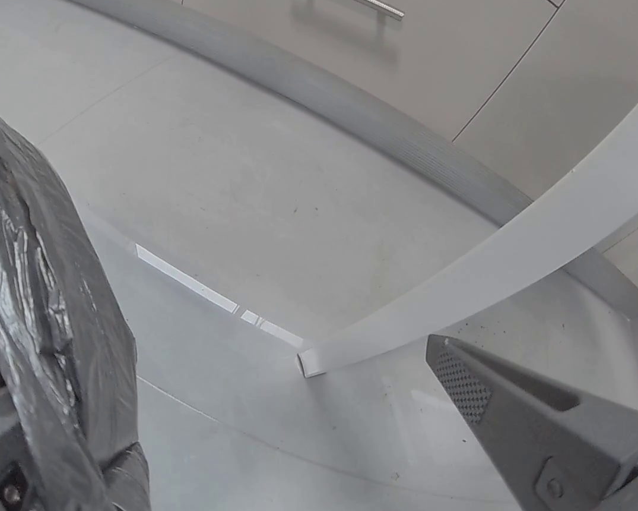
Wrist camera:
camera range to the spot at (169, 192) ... 12.7 inches.
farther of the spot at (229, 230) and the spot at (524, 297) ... The spot at (524, 297).
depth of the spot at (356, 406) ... 12.1 inches.
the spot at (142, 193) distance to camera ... 12.1 inches.
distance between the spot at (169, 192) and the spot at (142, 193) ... 1.2 inches.
